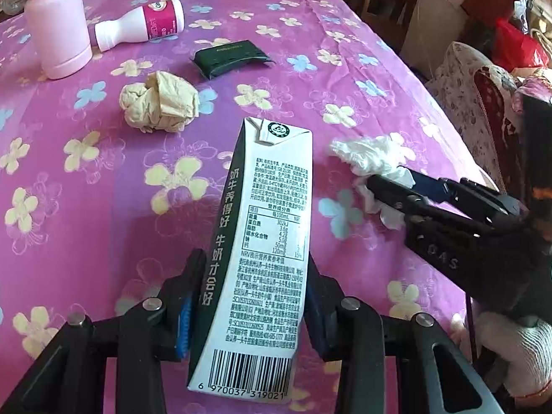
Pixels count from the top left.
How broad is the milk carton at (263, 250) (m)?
0.04 metres
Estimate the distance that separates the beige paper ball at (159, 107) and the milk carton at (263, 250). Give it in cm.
14 centimetres
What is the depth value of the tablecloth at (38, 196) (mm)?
151 millimetres
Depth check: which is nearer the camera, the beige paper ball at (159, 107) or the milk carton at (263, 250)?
the milk carton
